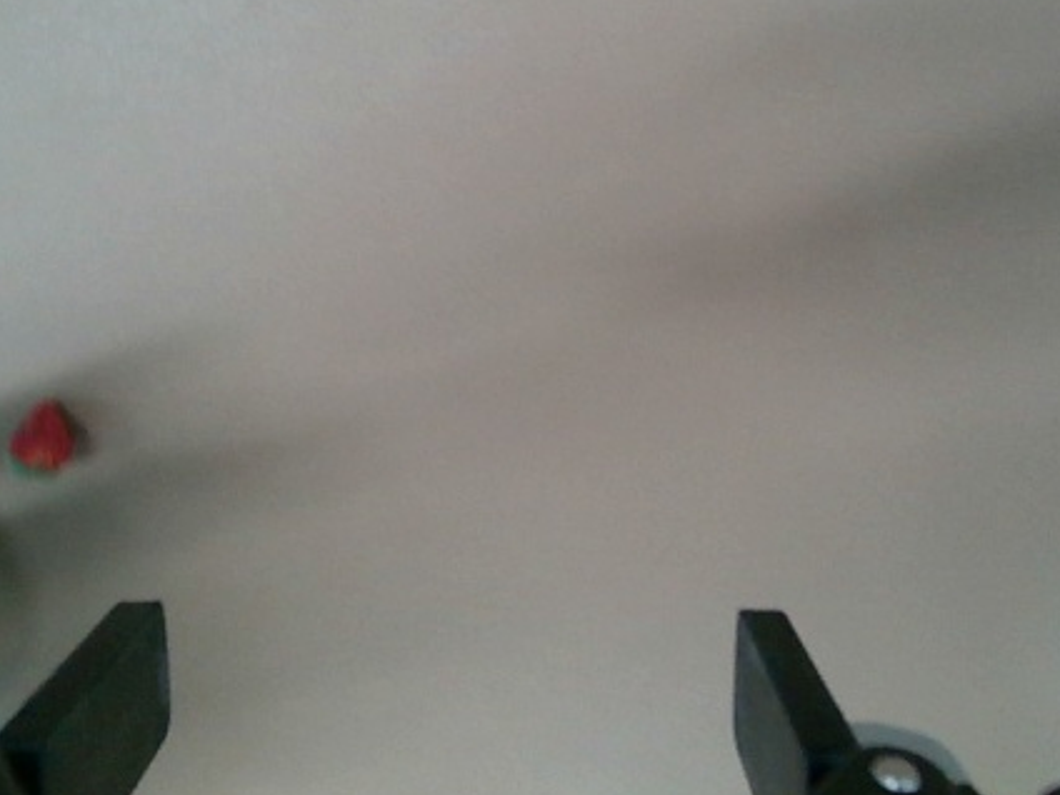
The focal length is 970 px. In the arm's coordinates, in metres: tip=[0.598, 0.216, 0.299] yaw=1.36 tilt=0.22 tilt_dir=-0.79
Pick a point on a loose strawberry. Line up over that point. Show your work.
Loose strawberry: at (46, 436)
Going straight down, the gripper lands at: (571, 213)
Offset right in the picture ≈ -0.271 m
Offset up in the picture ≈ -0.120 m
Picture right, in the arm's axes = (cos(yaw), sin(yaw)) = (cos(1.36), sin(1.36)) = (0.209, 0.978)
Picture up, in the arm's axes = (-sin(yaw), cos(yaw)) = (-0.978, 0.209)
Move = offset right × picture right + offset up × picture up = -0.271 × (0.209, 0.978) + (-0.120) × (-0.978, 0.209) = (0.061, -0.290) m
New position = tip + move = (0.598, 0.216) + (0.061, -0.290) = (0.659, -0.074) m
Distance to move = √(0.061² + (-0.290)²) = 0.296 m
Lined up before the move (within 0.02 m)? 0.296 ≥ 0.02, so no
